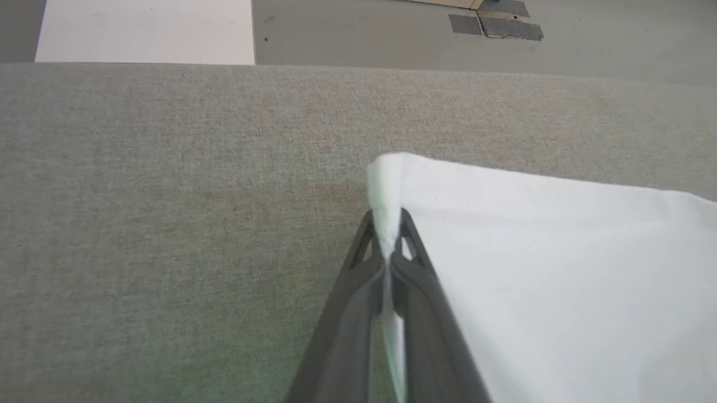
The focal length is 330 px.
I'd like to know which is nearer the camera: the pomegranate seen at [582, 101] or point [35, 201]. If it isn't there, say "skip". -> skip
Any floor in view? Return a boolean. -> true
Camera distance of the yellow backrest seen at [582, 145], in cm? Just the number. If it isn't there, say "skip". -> skip
